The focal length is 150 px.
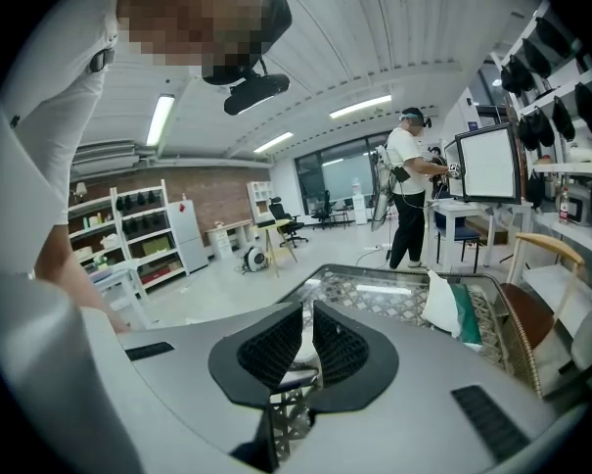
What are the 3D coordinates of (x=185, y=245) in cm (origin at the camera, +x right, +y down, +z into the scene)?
(-235.3, 19.2, 277.2)

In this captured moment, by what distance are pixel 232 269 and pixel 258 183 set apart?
324.0 cm

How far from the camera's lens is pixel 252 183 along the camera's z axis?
4620 millimetres

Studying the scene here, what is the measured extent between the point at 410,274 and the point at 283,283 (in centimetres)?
163.2

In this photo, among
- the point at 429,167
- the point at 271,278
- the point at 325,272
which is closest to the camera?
the point at 325,272

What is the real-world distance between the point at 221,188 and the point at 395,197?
13.965ft

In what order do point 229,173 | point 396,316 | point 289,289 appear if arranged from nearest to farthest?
1. point 396,316
2. point 289,289
3. point 229,173

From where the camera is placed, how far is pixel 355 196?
150.68 inches

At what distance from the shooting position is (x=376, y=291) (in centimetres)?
39.8

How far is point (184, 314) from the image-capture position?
1.480m

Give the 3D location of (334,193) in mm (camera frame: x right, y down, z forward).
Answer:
(1247, -1429, 4629)

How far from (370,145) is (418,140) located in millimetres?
1361

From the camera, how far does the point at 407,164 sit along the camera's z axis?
0.951 meters

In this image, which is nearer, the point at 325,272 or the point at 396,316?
the point at 396,316

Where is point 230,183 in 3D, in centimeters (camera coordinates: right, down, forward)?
(-199.9, -159.8, 414.7)

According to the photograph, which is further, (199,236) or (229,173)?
(229,173)

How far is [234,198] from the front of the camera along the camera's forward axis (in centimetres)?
427.7

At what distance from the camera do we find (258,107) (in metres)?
2.185

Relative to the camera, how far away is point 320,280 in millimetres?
531

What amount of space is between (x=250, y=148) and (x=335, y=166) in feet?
8.821

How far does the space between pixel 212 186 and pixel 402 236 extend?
4402 mm

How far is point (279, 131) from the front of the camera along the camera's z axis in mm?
3362

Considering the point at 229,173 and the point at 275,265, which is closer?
the point at 275,265
